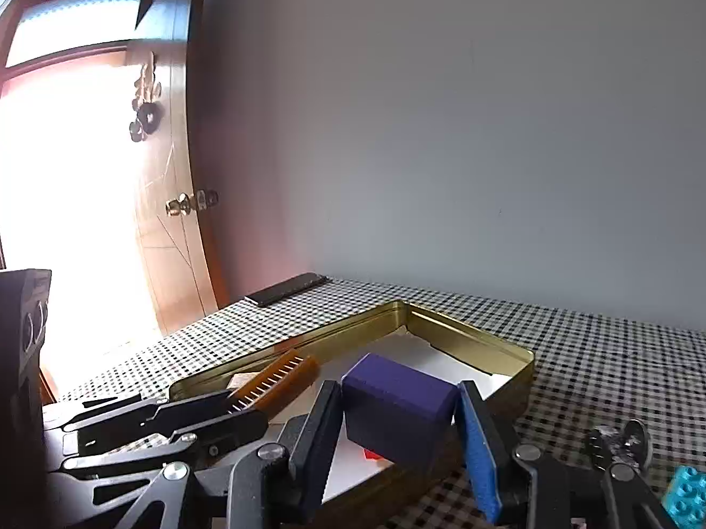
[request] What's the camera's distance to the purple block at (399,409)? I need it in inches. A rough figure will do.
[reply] 4 in
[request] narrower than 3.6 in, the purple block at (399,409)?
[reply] yes
